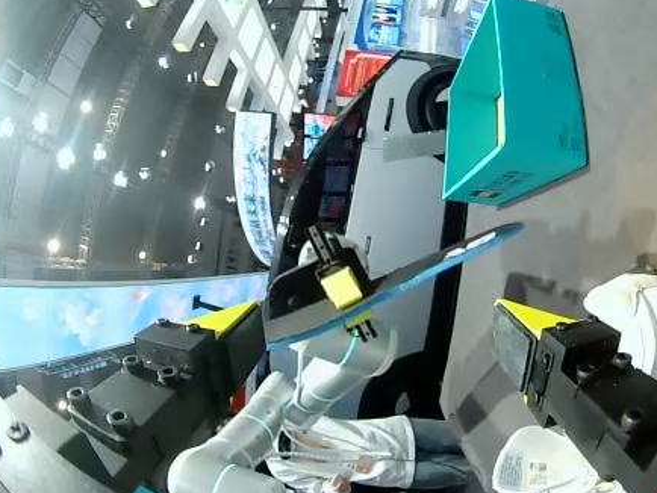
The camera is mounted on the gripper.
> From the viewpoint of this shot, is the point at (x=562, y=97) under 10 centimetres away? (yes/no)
no
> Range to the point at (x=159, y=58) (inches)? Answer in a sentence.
In camera coordinates, the point at (x=159, y=58) has a depth of 174.0 inches.
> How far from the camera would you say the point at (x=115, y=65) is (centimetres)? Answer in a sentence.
The point at (x=115, y=65) lies at roughly 373.1 centimetres from the camera.
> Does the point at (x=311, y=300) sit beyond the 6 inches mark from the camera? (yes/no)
yes
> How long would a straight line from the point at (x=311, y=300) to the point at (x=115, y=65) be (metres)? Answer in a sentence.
The distance from the point at (x=311, y=300) to the point at (x=115, y=65) is 5.606 metres.
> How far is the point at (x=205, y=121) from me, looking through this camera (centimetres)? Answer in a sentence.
The camera sees the point at (x=205, y=121) at a depth of 589.8 centimetres.
